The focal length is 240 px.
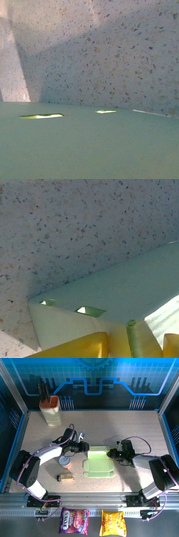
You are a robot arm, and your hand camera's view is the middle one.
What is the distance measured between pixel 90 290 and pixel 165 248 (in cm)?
10.4

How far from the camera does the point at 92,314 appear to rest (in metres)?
0.105

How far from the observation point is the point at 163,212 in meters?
0.235

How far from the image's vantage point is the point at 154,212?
228 millimetres

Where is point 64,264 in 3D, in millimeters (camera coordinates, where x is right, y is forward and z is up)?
(-18, 179, 3)

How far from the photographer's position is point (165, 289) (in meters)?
0.109

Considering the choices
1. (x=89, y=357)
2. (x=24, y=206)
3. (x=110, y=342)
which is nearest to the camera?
(x=89, y=357)

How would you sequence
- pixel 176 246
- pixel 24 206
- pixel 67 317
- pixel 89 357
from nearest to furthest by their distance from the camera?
pixel 89 357 < pixel 67 317 < pixel 24 206 < pixel 176 246

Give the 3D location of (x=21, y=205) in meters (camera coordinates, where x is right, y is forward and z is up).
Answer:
(-0.043, 0.162, 0.041)

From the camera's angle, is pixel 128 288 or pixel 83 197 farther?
pixel 83 197

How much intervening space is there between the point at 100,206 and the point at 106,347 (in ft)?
0.434

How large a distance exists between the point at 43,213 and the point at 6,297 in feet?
0.197

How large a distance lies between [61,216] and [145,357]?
12.1 centimetres

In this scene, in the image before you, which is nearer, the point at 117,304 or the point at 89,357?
the point at 89,357

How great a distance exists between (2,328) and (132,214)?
0.445 ft

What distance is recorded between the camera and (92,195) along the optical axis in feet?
0.625

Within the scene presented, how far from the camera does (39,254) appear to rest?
0.170m

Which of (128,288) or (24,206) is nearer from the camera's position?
(128,288)

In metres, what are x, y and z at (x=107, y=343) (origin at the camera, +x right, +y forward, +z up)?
(0.007, 0.090, -0.028)

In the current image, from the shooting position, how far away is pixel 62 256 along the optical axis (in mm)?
179

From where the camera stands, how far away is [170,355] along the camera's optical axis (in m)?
0.075

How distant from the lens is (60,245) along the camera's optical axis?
0.583ft

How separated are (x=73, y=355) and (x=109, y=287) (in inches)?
2.70
